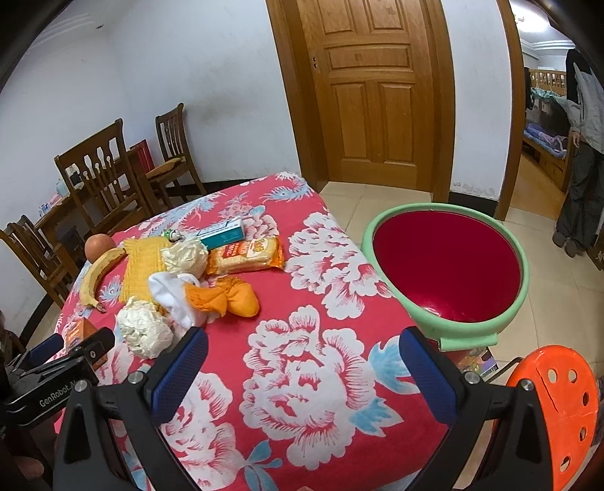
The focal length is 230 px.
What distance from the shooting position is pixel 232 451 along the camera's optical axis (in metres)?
0.123

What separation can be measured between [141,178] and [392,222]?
58.52 inches

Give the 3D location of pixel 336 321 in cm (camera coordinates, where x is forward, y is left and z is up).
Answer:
(19.9, -3.0, -5.2)

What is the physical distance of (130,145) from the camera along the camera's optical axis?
74.82 inches

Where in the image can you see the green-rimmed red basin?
(521,264)

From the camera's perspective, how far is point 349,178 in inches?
63.68

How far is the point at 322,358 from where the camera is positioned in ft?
0.573

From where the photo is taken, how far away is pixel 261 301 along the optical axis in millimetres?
230

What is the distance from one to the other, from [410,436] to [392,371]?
0.056 m

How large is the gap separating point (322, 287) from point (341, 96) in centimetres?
150.0

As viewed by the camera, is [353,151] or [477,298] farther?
[353,151]

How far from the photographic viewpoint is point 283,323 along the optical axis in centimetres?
20.6

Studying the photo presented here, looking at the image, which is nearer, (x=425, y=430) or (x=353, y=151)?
(x=425, y=430)

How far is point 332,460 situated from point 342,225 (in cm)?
121.7

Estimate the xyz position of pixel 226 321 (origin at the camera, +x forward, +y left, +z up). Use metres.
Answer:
(0.216, 0.075, -0.058)

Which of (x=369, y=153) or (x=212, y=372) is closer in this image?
(x=212, y=372)

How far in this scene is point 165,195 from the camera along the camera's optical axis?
148.2cm

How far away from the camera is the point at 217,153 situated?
1.667 m
